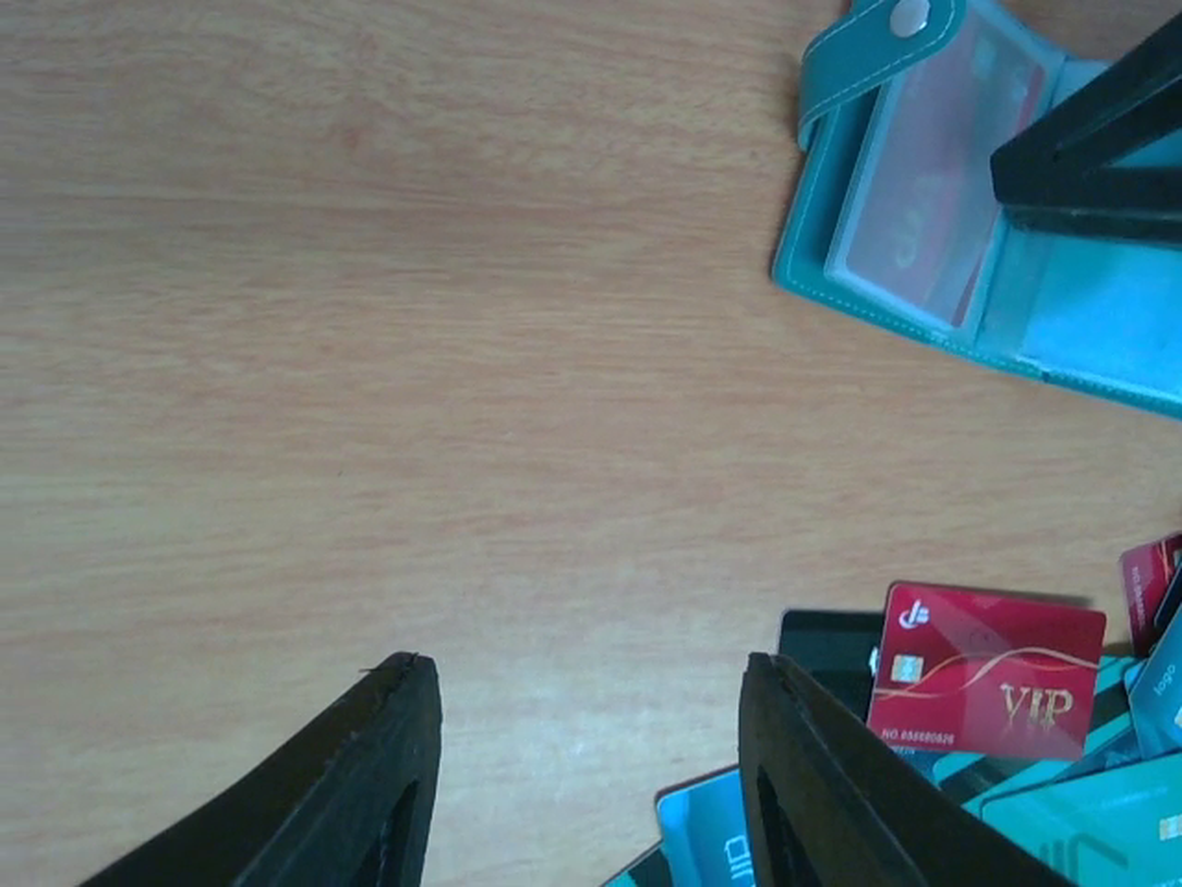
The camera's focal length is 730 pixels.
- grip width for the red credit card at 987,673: 0.05 metres
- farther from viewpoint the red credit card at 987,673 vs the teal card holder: The red credit card
